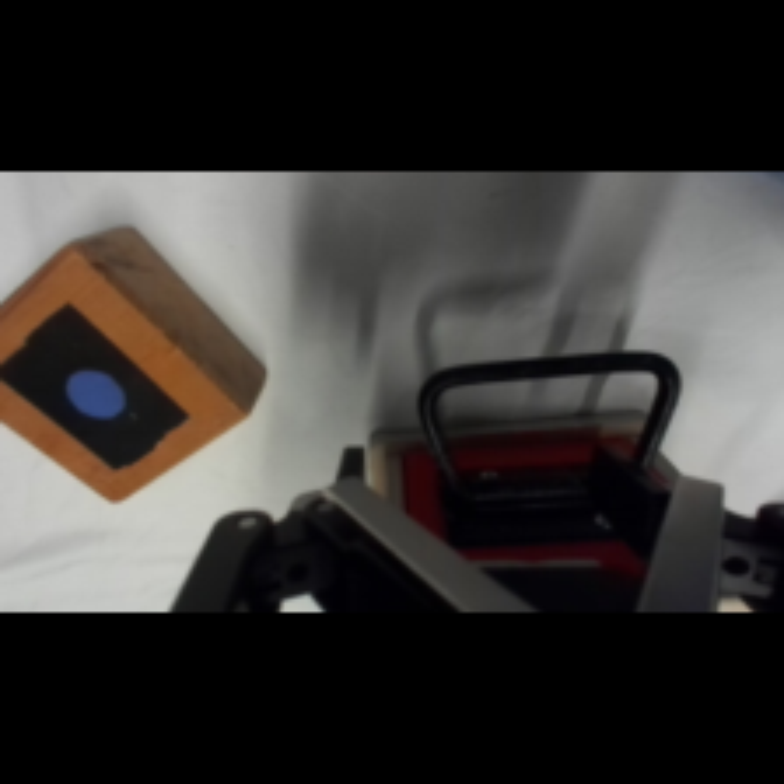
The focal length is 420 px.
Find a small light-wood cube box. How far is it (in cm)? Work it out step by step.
Location: (113, 365)
Edge pixels: (34, 443), (194, 296)
Size in the image = sqrt((194 - 34)^2 + (443 - 296)^2) = 217 px
Real size: about 9.5 cm
Depth = focal length * real size / size in the image = 420 * 9.5 / 217 = 18.4 cm
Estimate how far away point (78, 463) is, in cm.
19.3
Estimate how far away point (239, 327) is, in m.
0.204
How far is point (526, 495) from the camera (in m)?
0.183
